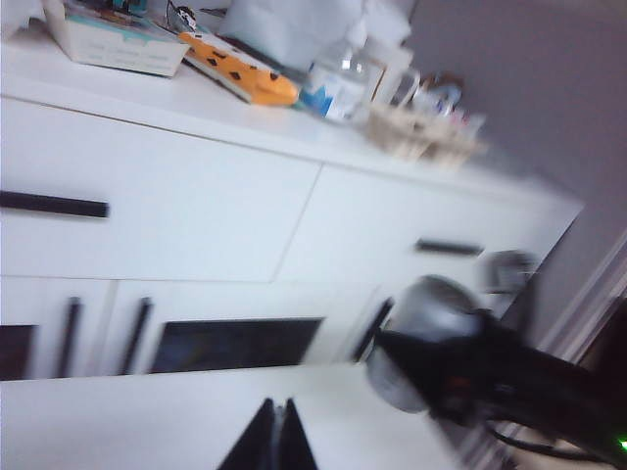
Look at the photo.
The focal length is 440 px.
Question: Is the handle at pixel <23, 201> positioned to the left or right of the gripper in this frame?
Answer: Left

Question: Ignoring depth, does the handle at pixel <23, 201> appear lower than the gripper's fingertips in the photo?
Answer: No

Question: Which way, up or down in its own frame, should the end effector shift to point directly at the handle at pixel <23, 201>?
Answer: Down

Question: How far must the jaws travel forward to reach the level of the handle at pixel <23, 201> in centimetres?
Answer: 30.9 centimeters

